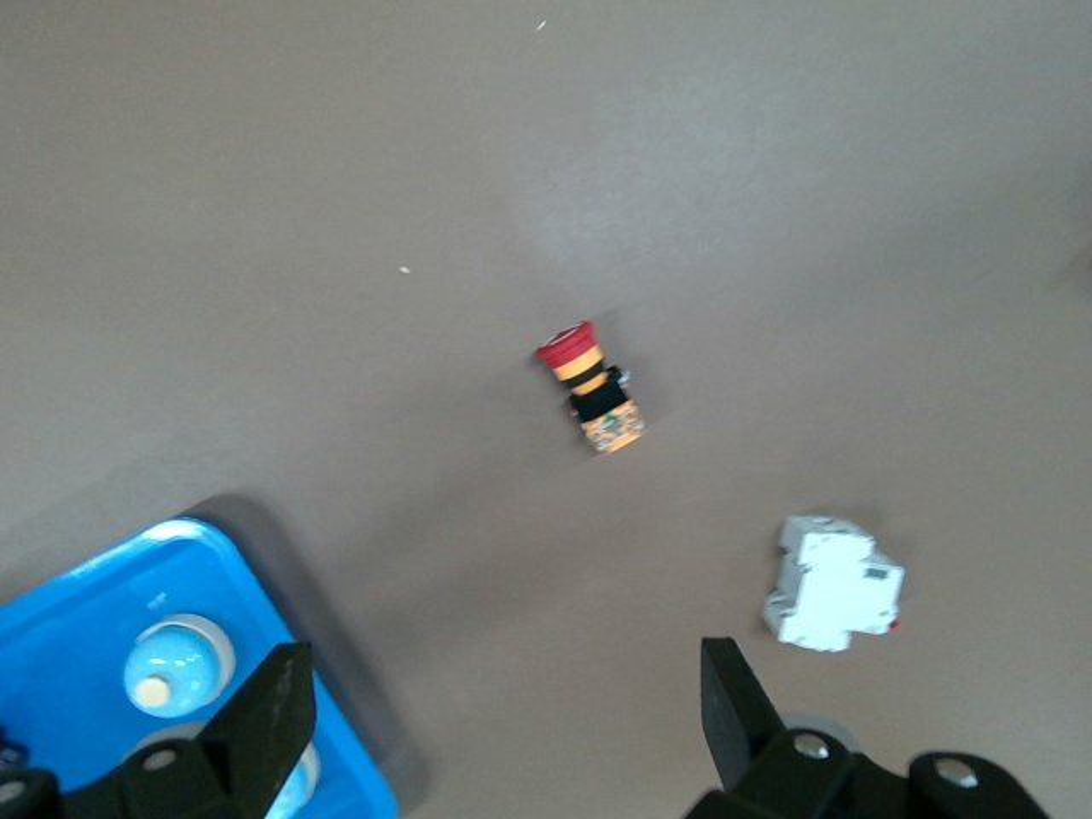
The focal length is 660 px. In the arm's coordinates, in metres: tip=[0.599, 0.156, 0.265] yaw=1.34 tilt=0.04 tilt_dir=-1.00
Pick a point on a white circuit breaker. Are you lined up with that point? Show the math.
White circuit breaker: pixel (840, 587)
Where the gripper would land: (539, 444)
Offset right in the picture ≈ 0.188 m
Offset up in the picture ≈ -0.087 m
Picture right, in the arm's axes = (cos(yaw), sin(yaw)) = (cos(1.34), sin(1.34)) = (0.229, 0.973)
Picture up, in the arm's axes = (-sin(yaw), cos(yaw)) = (-0.973, 0.229)
Move = offset right × picture right + offset up × picture up = 0.188 × (0.229, 0.973) + (-0.087) × (-0.973, 0.229) = (0.128, 0.163) m
Goal = tip + move = (0.599, 0.156) + (0.128, 0.163) = (0.727, 0.319) m
Distance to move = √(0.128² + 0.163²) = 0.207 m
Lined up (within 0.02 m)? 0.207 ≥ 0.02, so no
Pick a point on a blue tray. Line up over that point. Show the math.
Blue tray: pixel (70, 632)
Where the gripper would land: (539, 444)
Offset right in the picture ≈ -0.322 m
Offset up in the picture ≈ -0.124 m
Picture right, in the arm's axes = (cos(yaw), sin(yaw)) = (cos(1.34), sin(1.34)) = (0.229, 0.973)
Picture up, in the arm's axes = (-sin(yaw), cos(yaw)) = (-0.973, 0.229)
Move = offset right × picture right + offset up × picture up = -0.322 × (0.229, 0.973) + (-0.124) × (-0.973, 0.229) = (0.047, -0.342) m
Goal = tip + move = (0.599, 0.156) + (0.047, -0.342) = (0.646, -0.186) m
Distance to move = √(0.047² + (-0.342)²) = 0.345 m
Already lined up (within 0.02 m)? 0.345 ≥ 0.02, so no
